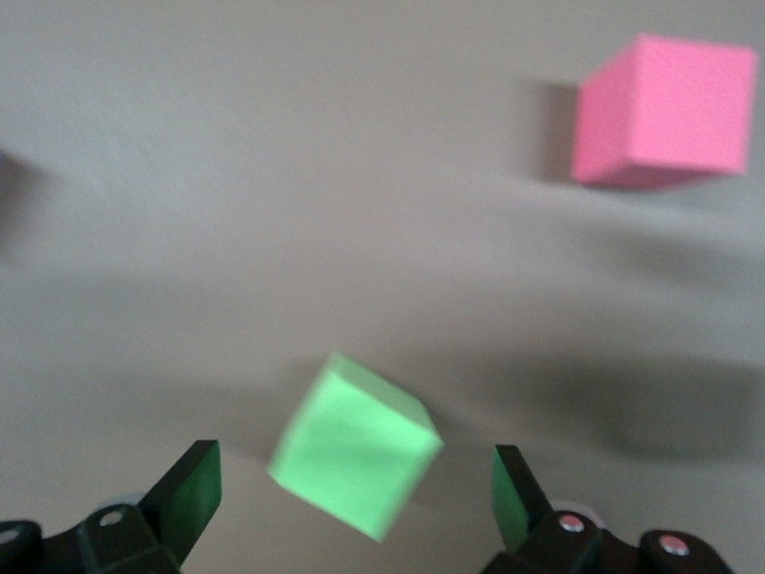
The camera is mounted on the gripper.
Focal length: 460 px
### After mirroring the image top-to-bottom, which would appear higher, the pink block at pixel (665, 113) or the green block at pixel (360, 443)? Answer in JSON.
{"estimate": "the green block"}

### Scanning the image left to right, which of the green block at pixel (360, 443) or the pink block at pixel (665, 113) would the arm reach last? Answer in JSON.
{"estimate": "the pink block"}

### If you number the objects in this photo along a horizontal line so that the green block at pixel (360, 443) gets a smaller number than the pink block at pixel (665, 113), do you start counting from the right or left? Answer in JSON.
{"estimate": "left"}

